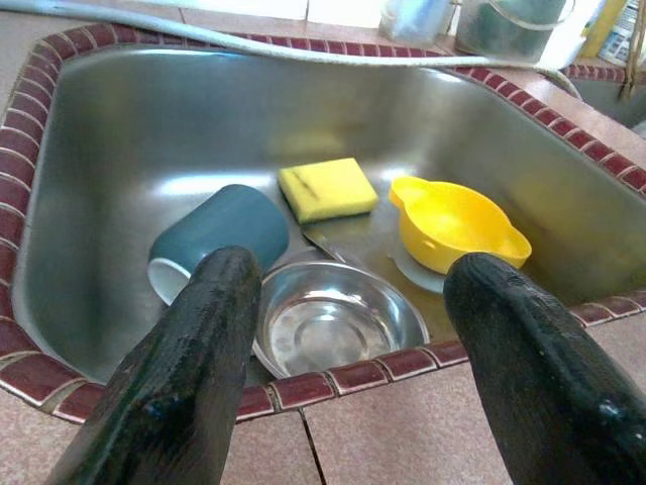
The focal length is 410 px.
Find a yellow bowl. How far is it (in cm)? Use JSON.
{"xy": [449, 221], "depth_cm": 40.6}
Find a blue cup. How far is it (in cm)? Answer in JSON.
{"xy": [238, 216], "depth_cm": 30.8}
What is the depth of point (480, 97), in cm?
42.2
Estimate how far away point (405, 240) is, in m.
0.379
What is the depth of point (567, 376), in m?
0.060
